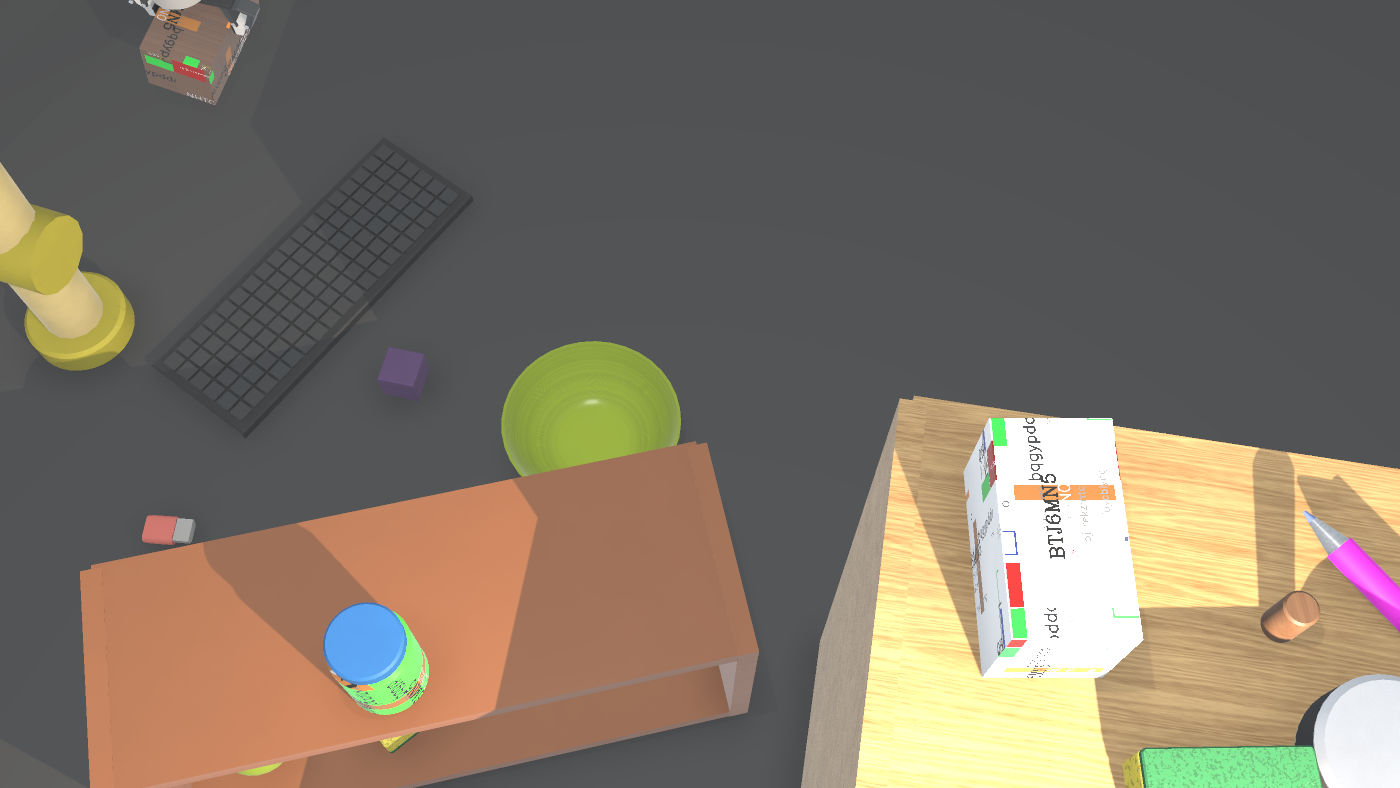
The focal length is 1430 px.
> How far does the plug @ column 168, row 530 lie from the point of view of this shot?
(A) 8.0 feet
(B) 4.6 feet
(C) 2.6 feet
(B)
> Need depth of the box @ column 1050, row 549 from the camera.
(A) 2.5 feet
(B) 5.0 feet
(A)
> How far into the scene is the bowl @ column 588, row 408, counting from the camera?
(A) 4.8 feet
(B) 2.6 feet
(C) 1.4 feet
(D) 0.8 feet
(A)
> Tell me the distance from the camera to the cube @ column 403, row 373.
(A) 4.8 feet
(B) 6.9 feet
(A)
